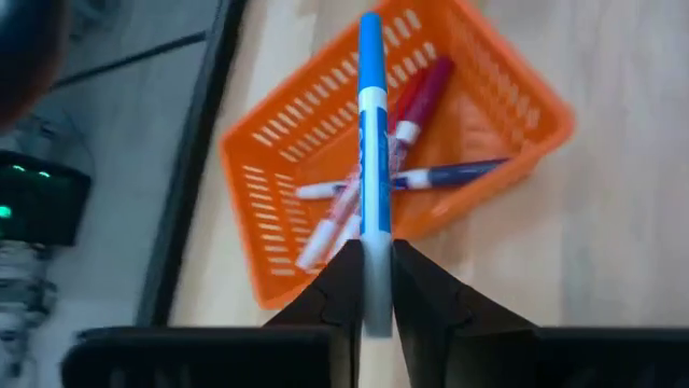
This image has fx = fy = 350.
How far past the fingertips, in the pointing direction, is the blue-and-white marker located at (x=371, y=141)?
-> 0.016 m
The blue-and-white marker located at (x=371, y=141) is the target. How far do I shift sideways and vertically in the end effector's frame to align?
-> left by 0.002 m, up by 0.034 m
